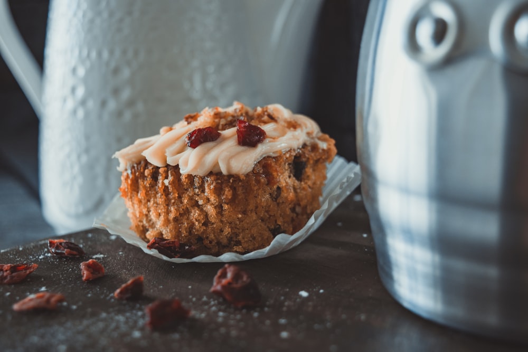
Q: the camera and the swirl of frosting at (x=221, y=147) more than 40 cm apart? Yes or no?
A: No.
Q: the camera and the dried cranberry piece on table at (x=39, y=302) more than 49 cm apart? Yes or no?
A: No.
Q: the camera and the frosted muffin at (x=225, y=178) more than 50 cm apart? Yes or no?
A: No.
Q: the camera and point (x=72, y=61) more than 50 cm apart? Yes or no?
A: No.
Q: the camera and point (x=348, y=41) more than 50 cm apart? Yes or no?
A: No.
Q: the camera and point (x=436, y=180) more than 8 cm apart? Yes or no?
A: Yes.
